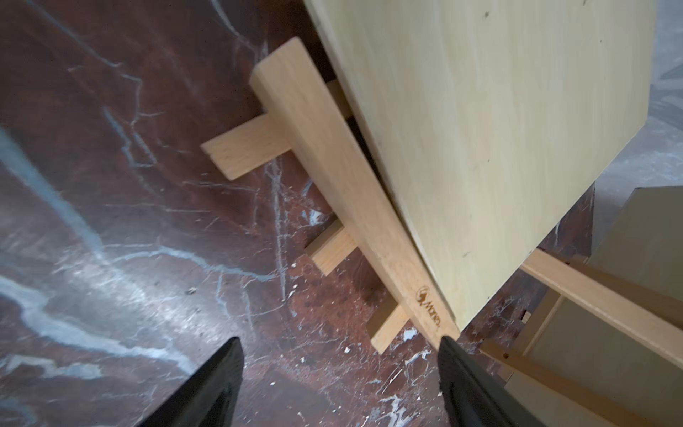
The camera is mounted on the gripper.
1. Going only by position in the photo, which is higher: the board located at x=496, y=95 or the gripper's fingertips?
the board located at x=496, y=95
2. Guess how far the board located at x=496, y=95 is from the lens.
13.5 centimeters
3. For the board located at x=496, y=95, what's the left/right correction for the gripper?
right 8.9 centimeters
